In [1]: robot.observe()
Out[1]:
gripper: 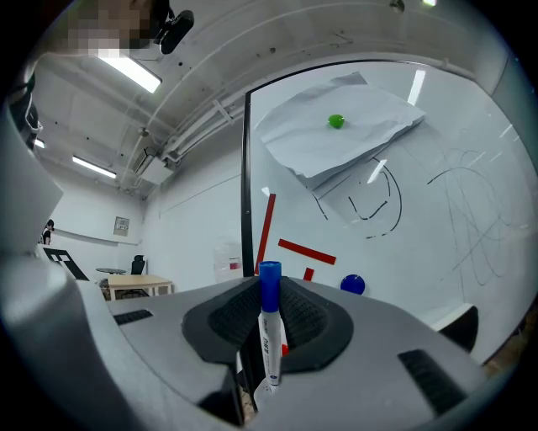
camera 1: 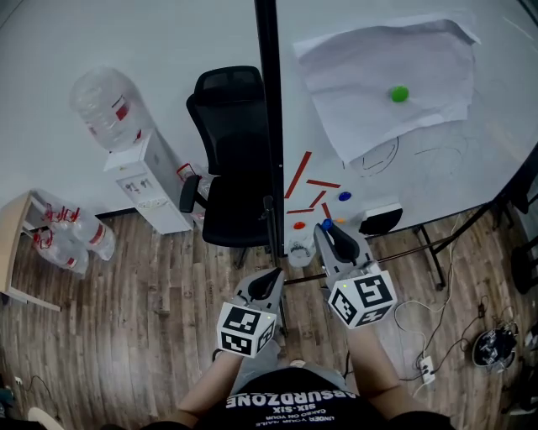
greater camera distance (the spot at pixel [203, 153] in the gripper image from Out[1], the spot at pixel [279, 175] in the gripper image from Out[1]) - The spot at pixel [203, 153] in the gripper image from Out[1]
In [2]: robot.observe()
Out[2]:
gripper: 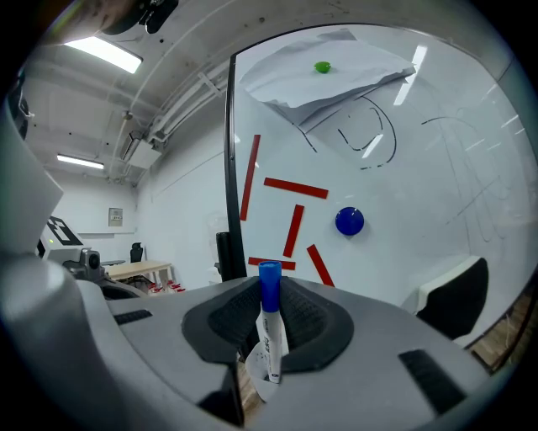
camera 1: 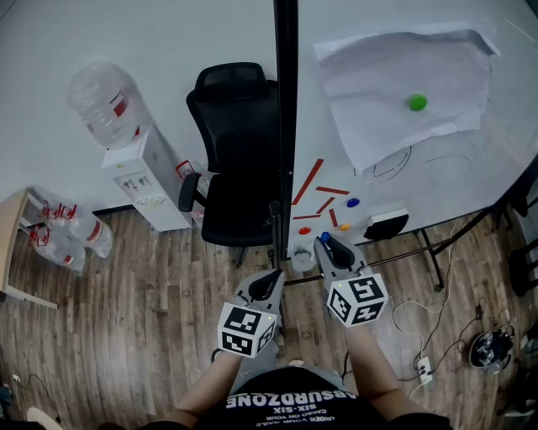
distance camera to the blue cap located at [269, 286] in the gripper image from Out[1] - 105 mm
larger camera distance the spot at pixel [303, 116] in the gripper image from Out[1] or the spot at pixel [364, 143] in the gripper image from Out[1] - The spot at pixel [303, 116] in the gripper image from Out[1]
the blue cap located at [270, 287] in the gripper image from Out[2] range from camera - 100 mm
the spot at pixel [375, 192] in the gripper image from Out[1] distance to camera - 142 mm
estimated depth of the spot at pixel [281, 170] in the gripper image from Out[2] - 157 mm
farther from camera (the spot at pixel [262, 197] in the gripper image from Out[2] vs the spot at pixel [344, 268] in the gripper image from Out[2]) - The spot at pixel [262, 197] in the gripper image from Out[2]
